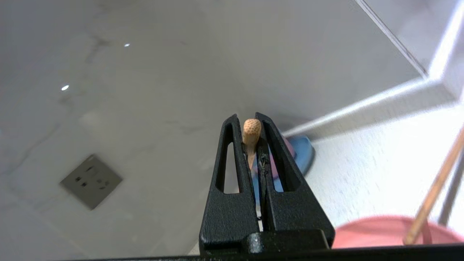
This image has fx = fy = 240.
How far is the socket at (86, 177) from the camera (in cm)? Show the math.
Physical size ≈ 8.9 cm
Edge pixels: (75, 168), (107, 195)
Size in pixels = √((107 - 75)² + (195 - 168)²) = 42 px
Depth = focal length · physical size / size in pixels = 240 · 8.9 / 42 = 50.9 cm
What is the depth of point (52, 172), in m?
0.479
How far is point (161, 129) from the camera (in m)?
0.582
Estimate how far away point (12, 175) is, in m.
0.455
